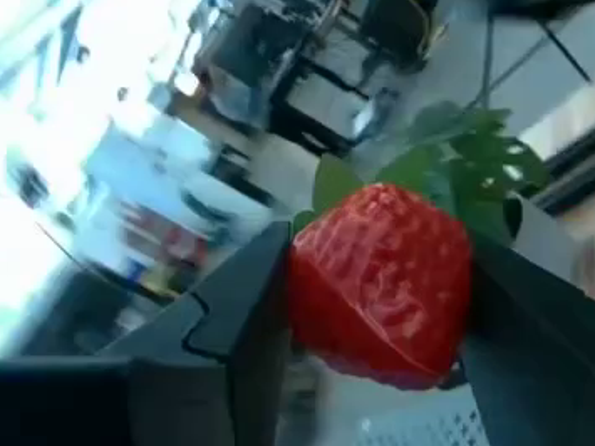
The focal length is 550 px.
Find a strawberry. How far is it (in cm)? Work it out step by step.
Position in the image: (379, 257)
Opposite edges: (355, 373), (404, 190)
Apparent size = √((404 − 355)² + (373 − 190)²) = 189 px
Real size ≈ 3.3 cm
Depth = focal length × real size / apparent size = 550 × 3.3 / 189 = 9.6 cm
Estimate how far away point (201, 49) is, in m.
4.69
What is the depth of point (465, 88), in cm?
343.7
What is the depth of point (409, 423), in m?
0.40
